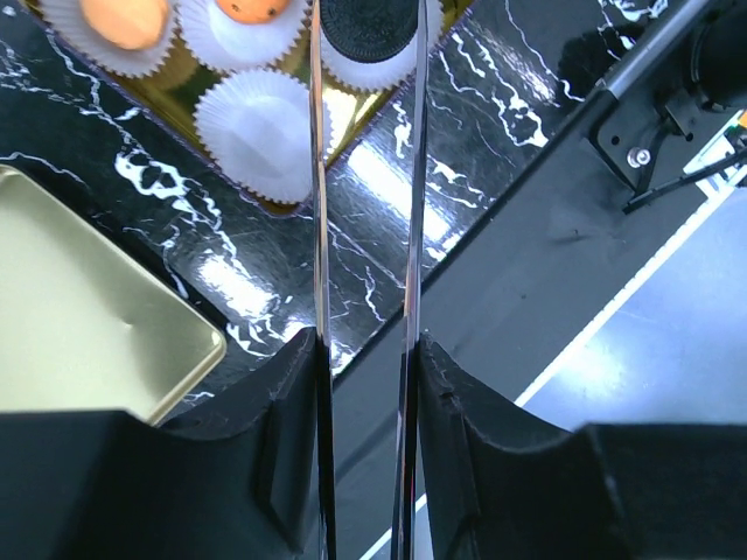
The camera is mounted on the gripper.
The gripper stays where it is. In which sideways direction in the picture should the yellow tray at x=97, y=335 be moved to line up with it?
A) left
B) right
B
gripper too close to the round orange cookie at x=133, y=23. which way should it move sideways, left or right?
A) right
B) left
A
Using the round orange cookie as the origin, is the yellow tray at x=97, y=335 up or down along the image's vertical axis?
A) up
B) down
B
